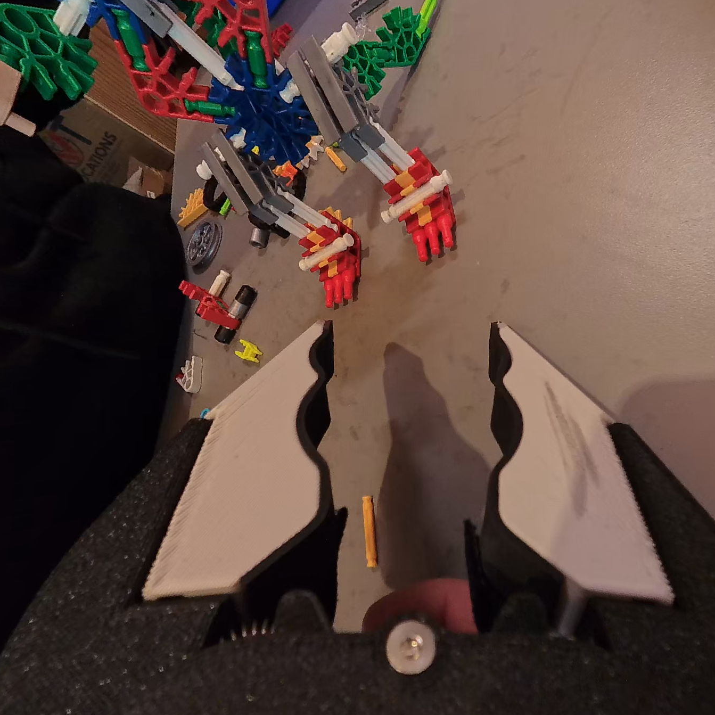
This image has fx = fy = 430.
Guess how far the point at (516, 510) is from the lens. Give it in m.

around 0.069 m

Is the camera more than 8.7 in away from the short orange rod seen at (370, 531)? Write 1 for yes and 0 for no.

0

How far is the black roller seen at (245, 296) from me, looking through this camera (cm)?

around 27.0 cm

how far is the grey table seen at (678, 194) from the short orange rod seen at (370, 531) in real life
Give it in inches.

around 6.1 in

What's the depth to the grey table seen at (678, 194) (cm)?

around 12.0 cm

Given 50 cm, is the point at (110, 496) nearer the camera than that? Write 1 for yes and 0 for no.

1

